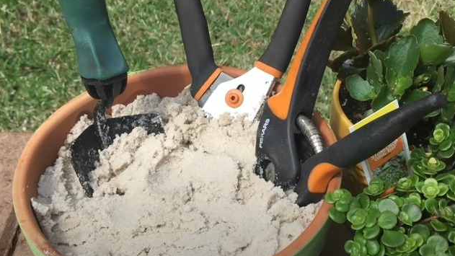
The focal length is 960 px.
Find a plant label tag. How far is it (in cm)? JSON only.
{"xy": [388, 153], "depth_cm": 70.0}
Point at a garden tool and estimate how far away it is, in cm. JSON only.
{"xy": [301, 89], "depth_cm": 67.1}
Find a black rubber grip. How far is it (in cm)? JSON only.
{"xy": [323, 43], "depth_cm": 66.2}
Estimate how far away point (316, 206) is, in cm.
65.6
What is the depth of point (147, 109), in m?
0.741
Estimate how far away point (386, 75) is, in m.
0.699
